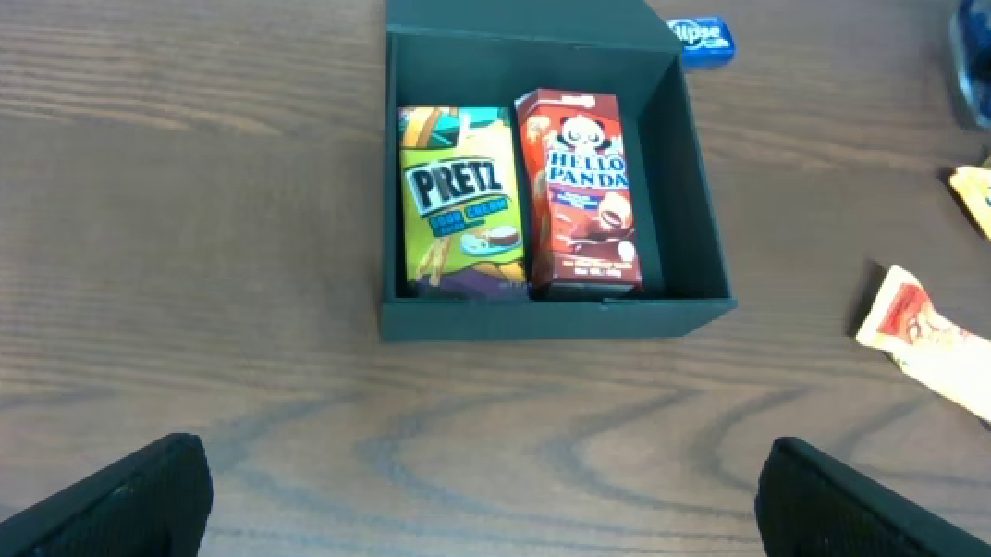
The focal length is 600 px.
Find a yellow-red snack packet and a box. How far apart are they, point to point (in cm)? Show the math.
Yellow-red snack packet: pixel (982, 374), depth: about 41.2 cm
Box: pixel (522, 17), depth: about 41.1 cm
Gap across the image: about 40.4 cm
Depth gap = 41.2 - 41.1 = 0.1 cm
Straight-line distance = sqrt(gap across the image^2 + depth gap^2) = sqrt(40.4^2 + 0.1^2) = 40.4 cm
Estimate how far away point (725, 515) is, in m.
0.37
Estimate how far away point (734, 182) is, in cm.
46.9
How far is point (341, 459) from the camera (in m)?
0.35
